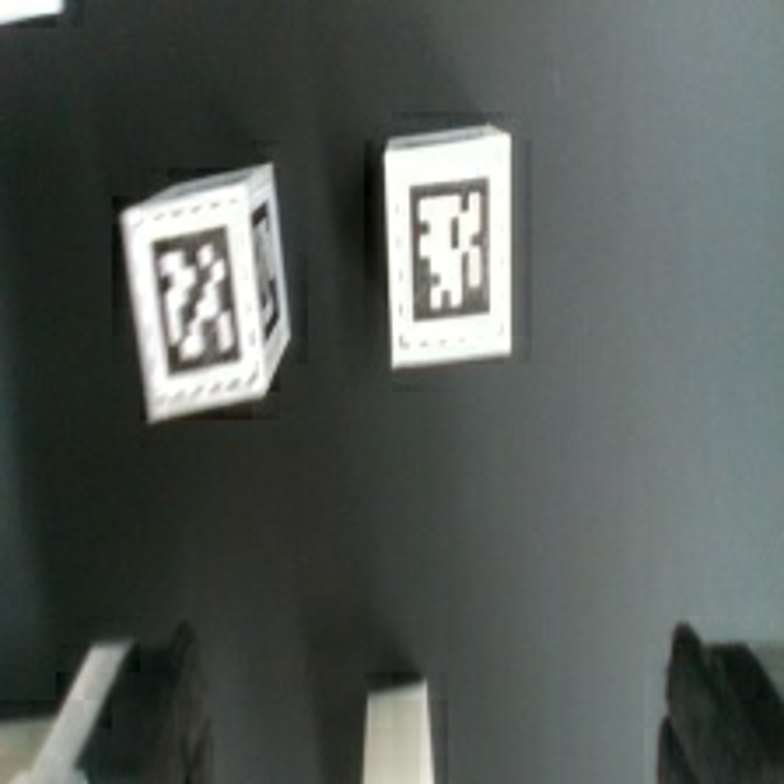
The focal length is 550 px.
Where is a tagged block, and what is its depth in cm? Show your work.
Location: (446, 194)
Edges: (390, 246), (509, 246)
Size in pixels = 509 - 390 = 119 px
True size ≈ 3.0 cm
Distance from the camera = focal length × true size / size in pixels = 550 × 3.0 / 119 = 13.9 cm
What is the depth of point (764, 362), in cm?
17.4
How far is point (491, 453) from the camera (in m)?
0.179
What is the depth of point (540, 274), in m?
0.170
